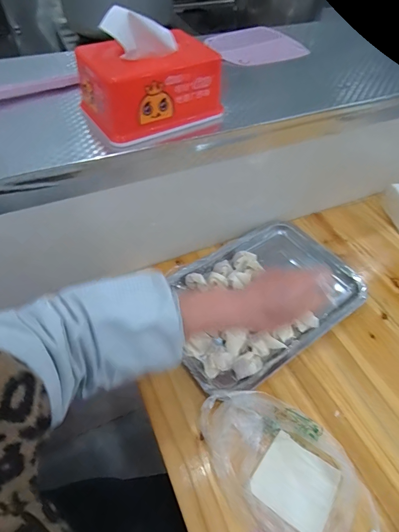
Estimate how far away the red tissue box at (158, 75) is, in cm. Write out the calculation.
Edges: (78, 75), (221, 75)
Actual size ≈ 16.9 cm
Size in pixels = 221 - 78 = 143 px
Focal length ≈ 330 px
Distance = focal length × actual size / size in pixels = 330 × 16.9 / 143 = 39.0 cm
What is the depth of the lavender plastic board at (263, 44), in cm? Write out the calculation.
Edges: (204, 40), (309, 53)
Actual size ≈ 19.2 cm
Size in pixels = √((309 - 204)² + (53 - 40)²) = 106 px
Distance = focal length × actual size / size in pixels = 330 × 19.2 / 106 = 59.8 cm
